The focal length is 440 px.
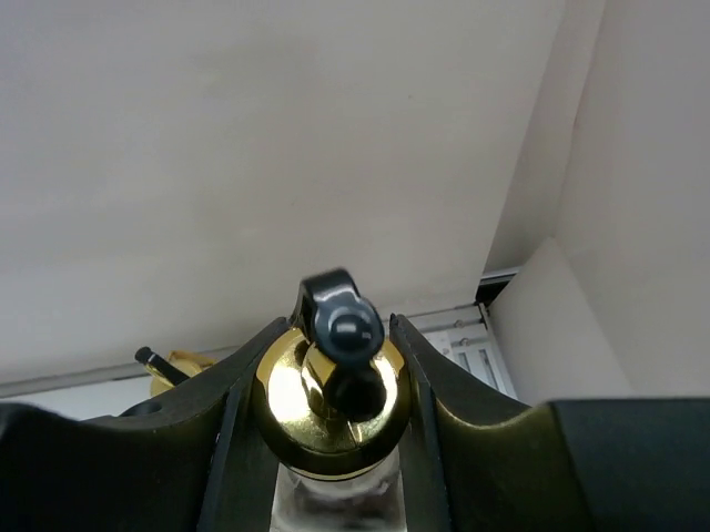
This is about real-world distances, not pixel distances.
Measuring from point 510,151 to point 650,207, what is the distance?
13.5 cm

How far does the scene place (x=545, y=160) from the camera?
1.443 ft

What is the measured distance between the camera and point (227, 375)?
0.093 meters

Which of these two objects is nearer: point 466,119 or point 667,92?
point 667,92

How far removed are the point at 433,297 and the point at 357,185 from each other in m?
0.254

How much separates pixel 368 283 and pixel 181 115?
0.308m

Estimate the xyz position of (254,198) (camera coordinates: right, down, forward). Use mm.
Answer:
(-99, -68, 423)

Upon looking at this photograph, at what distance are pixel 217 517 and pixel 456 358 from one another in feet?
1.876

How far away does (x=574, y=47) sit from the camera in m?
0.345

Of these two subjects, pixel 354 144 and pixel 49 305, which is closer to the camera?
pixel 354 144

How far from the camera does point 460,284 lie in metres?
0.608

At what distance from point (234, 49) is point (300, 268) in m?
0.266

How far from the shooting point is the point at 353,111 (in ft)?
1.187

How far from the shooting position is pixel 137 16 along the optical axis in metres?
0.281

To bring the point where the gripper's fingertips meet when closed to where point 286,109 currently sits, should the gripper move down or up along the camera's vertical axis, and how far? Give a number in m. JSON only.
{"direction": "up", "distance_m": 0.148}

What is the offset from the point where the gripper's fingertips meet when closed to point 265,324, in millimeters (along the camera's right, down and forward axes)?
(-122, 57, 462)

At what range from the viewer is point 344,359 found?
91mm

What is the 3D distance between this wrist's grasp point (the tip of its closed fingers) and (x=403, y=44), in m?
0.257

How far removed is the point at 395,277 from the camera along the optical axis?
1.869 feet

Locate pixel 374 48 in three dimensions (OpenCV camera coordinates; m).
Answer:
(0.013, -0.163, 0.322)

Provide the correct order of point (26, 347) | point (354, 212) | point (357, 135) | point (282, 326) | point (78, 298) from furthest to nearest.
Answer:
point (26, 347) > point (78, 298) > point (354, 212) > point (357, 135) > point (282, 326)

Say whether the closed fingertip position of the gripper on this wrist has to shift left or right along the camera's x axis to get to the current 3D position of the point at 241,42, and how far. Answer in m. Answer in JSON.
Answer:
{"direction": "left", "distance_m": 0.076}

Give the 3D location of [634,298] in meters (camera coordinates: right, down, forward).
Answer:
(0.244, 0.026, 0.384)

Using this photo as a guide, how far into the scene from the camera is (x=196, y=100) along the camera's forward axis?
33.2 centimetres

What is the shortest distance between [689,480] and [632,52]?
1.275 ft

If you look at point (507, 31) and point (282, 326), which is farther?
point (507, 31)

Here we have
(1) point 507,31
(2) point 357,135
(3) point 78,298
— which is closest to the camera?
(1) point 507,31
